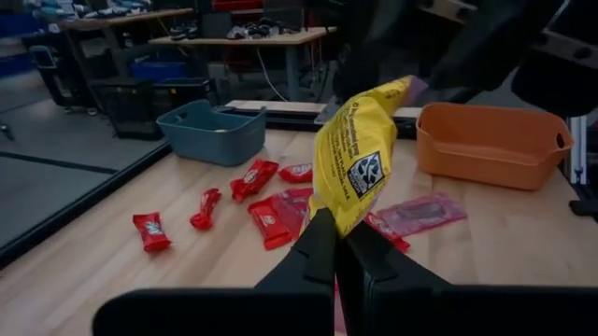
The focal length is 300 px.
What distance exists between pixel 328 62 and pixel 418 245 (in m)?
3.681

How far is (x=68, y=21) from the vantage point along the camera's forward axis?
2929 mm

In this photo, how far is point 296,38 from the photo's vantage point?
244.3cm

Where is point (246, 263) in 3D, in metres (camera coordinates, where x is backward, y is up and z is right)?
(-0.370, -0.114, -0.067)

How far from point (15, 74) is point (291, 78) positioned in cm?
370.9

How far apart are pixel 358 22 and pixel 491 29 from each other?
7.4cm

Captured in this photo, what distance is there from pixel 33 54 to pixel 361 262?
443.0cm

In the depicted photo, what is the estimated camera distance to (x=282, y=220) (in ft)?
1.377

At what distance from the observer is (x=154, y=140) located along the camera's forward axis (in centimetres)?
275.8

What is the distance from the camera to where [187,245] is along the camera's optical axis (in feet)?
1.334

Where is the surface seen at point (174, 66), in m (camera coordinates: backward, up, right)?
(-3.008, 1.039, -1.267)

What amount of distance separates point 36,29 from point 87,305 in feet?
13.760

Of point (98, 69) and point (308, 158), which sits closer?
point (308, 158)

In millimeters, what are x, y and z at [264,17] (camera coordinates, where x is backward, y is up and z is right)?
(-2896, 1476, -347)

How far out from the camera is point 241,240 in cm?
40.5

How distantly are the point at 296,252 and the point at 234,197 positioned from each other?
418 mm

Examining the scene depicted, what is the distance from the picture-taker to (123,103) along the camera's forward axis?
2664mm

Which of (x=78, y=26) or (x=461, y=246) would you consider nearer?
(x=461, y=246)

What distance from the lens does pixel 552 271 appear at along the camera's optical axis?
327mm

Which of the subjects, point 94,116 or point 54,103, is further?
point 54,103

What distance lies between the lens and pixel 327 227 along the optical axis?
0.087m

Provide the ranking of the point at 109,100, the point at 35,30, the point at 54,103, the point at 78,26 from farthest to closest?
1. the point at 54,103
2. the point at 35,30
3. the point at 78,26
4. the point at 109,100

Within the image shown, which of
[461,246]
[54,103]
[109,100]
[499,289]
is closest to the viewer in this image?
[499,289]
